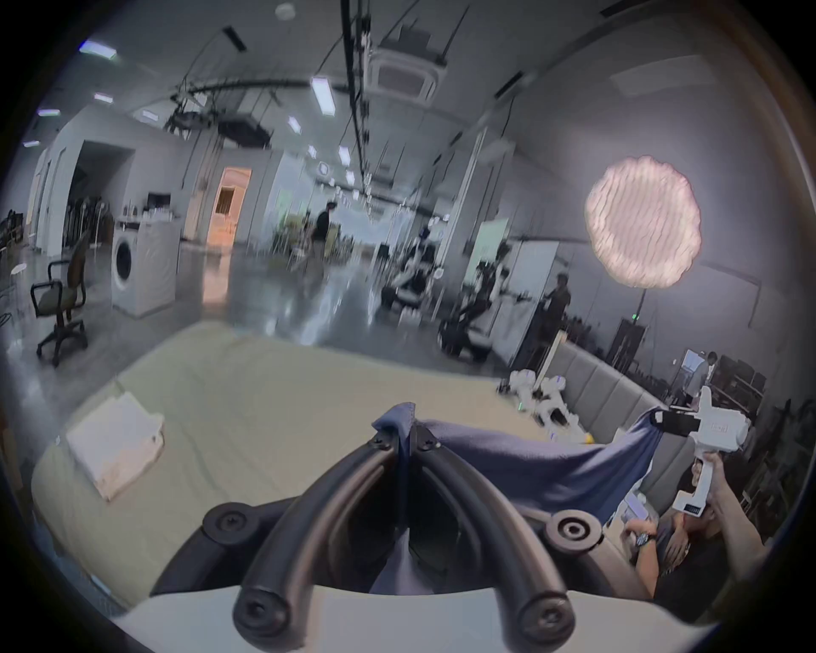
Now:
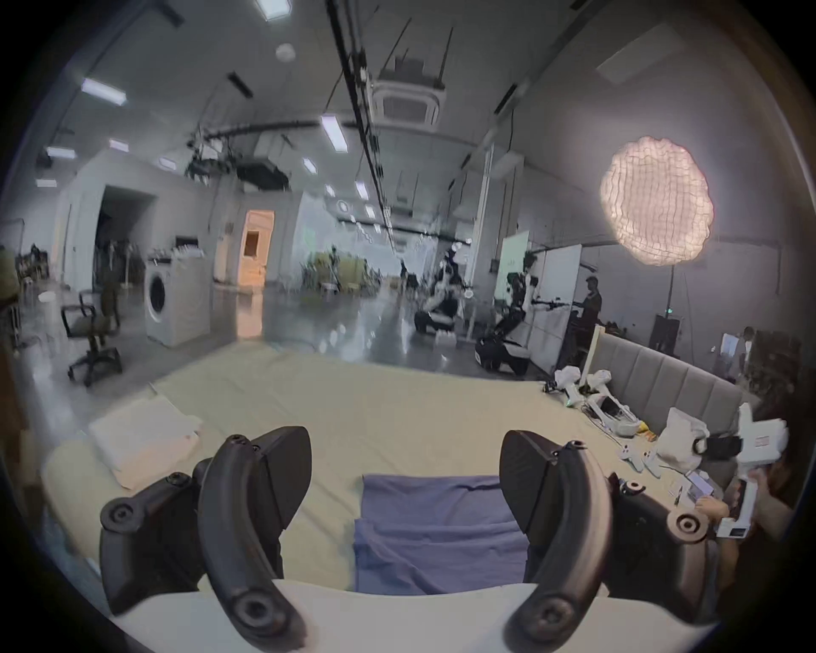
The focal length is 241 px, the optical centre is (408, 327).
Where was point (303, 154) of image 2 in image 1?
[288, 113]
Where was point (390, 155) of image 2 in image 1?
[379, 123]
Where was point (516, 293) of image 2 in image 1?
[485, 282]
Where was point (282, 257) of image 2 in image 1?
[255, 217]
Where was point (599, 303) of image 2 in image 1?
[567, 298]
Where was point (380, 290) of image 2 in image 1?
[351, 258]
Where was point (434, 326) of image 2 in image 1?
[400, 303]
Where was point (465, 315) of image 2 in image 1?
[433, 294]
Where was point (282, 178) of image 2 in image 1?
[264, 136]
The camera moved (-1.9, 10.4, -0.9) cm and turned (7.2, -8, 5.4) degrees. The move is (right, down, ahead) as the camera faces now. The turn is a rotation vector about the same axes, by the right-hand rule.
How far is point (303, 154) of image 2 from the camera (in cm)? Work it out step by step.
Match in image 1: (288, 113)
Lens distortion: too large to triangulate
Depth ≈ 603.9 cm
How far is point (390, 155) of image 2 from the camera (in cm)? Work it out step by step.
Match in image 1: (379, 123)
Lens distortion: too large to triangulate
Depth ≈ 666.7 cm
